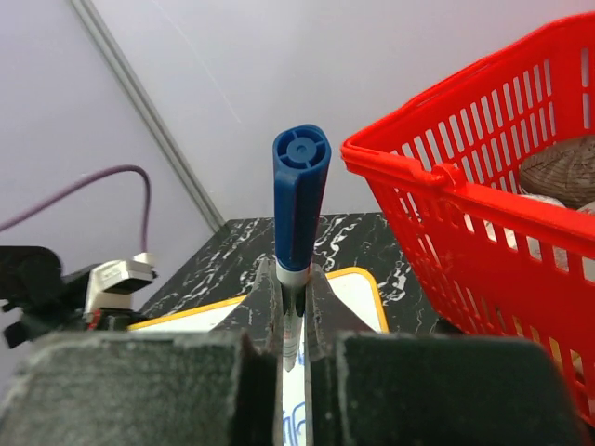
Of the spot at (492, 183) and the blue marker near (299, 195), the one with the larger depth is the spot at (492, 183).
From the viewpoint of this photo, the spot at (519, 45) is 39.5 centimeters away.
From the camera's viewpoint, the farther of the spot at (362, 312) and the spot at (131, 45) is the spot at (131, 45).
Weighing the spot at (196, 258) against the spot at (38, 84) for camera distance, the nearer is the spot at (38, 84).
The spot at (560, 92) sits 42.6 centimeters from the camera.
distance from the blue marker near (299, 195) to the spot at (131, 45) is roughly 81.5 centimeters
